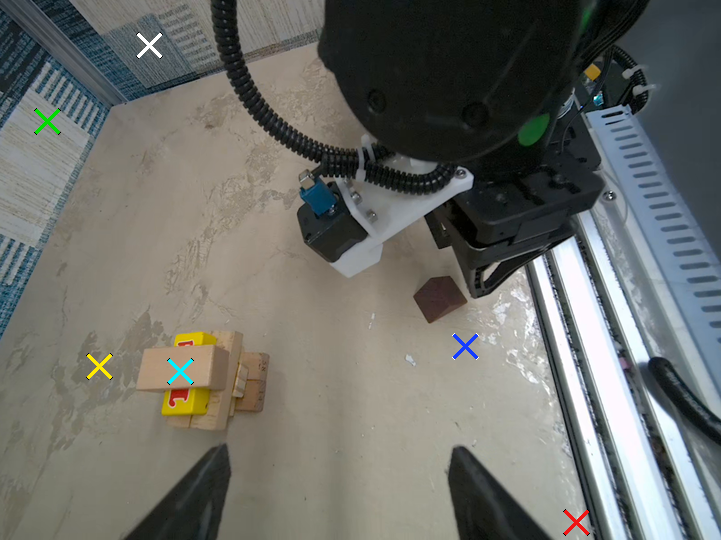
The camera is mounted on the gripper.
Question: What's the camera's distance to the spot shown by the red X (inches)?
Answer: 8.6

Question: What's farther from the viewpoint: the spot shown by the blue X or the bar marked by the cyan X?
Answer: spot shown by the blue X

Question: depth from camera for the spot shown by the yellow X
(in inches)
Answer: 14.0

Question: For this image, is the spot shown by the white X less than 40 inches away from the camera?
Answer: yes

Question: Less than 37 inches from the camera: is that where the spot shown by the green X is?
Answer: yes

